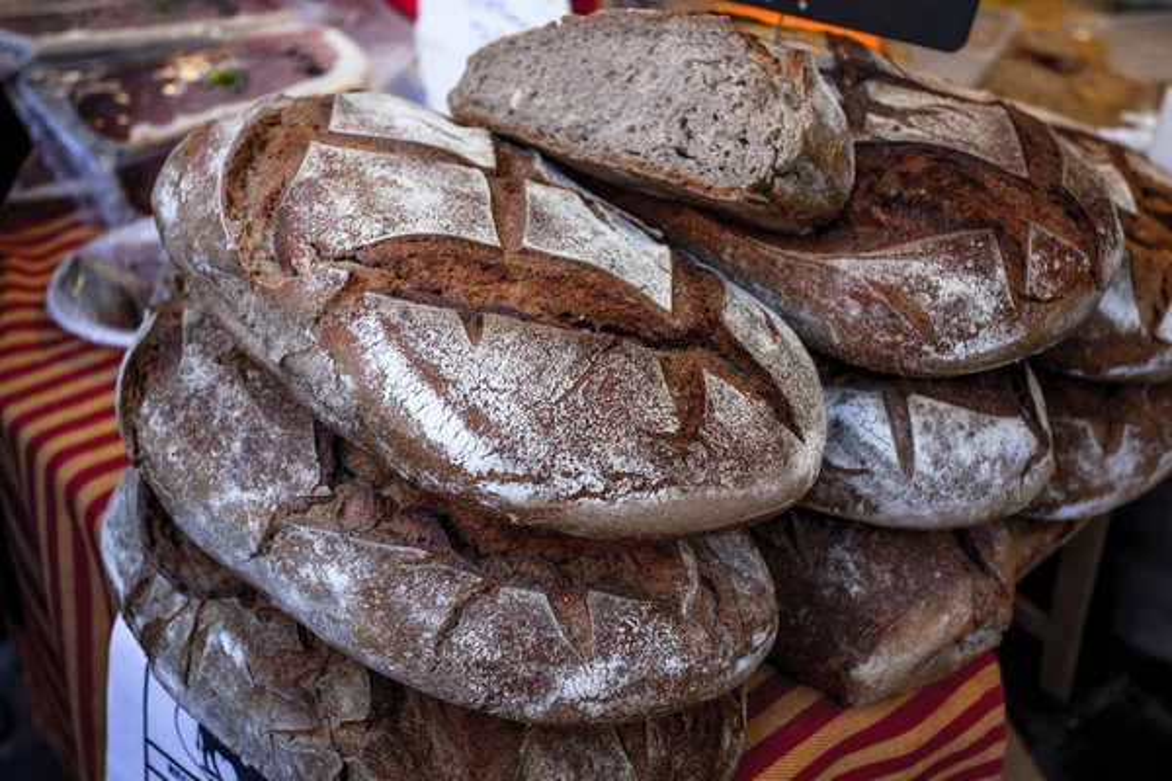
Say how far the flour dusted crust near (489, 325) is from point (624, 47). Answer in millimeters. approx 236 mm
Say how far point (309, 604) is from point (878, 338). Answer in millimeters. approx 372 mm
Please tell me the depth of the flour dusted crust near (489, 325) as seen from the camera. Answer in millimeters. 828 mm or so.
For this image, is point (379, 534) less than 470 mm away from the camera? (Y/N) N
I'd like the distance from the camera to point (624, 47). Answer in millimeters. Close to 963 mm.
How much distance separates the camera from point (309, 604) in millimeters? I'd estimate 849 mm.
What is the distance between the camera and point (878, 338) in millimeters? Somewhere near 943 mm.
